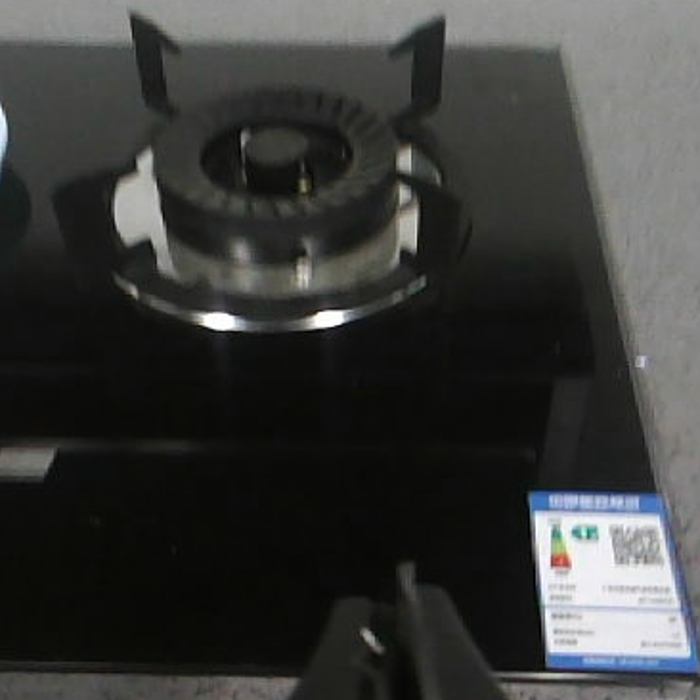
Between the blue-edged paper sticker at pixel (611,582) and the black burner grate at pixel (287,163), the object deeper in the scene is the black burner grate.
